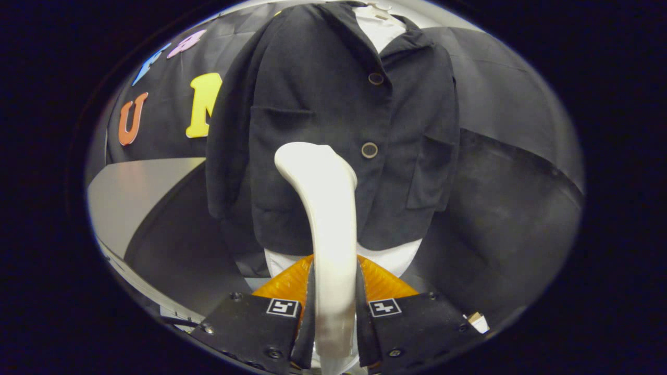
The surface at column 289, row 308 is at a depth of 56mm.
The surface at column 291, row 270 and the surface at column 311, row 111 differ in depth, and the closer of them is the surface at column 291, row 270.
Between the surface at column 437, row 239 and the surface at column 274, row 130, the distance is 635mm.
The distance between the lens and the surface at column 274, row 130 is 181mm.
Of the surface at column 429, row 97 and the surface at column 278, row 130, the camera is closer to the surface at column 278, row 130.
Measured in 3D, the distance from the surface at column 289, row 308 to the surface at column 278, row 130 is 199mm.
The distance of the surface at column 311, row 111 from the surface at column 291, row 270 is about 192mm.
